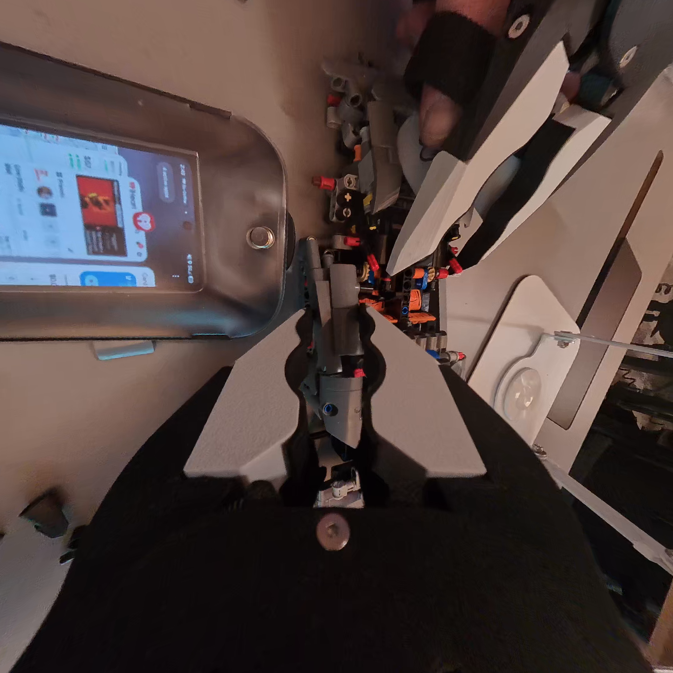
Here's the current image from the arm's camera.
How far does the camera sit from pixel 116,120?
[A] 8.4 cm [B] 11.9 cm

B

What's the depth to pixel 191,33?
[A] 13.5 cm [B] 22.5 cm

A

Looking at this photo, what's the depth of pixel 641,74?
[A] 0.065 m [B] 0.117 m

B

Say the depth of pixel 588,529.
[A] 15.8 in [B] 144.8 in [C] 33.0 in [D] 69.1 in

C

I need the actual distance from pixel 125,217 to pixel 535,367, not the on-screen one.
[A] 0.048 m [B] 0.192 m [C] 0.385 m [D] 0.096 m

C

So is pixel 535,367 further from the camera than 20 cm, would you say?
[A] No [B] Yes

B

